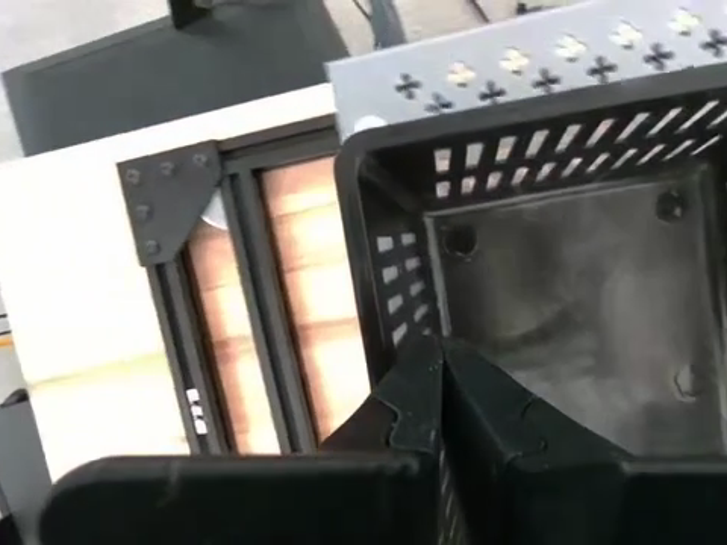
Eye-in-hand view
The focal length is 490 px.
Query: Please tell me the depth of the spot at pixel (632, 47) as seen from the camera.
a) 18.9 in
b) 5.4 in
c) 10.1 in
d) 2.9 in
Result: b) 5.4 in
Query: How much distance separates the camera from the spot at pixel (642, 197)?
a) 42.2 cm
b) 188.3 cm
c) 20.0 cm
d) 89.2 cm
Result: c) 20.0 cm
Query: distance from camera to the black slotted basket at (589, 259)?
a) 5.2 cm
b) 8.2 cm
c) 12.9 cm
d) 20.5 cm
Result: d) 20.5 cm
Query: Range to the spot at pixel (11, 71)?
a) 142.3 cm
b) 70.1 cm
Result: b) 70.1 cm
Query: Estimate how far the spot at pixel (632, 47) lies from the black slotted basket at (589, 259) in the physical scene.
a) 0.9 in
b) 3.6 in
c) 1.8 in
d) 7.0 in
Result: b) 3.6 in
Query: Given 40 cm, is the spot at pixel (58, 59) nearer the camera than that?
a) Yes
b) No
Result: b) No
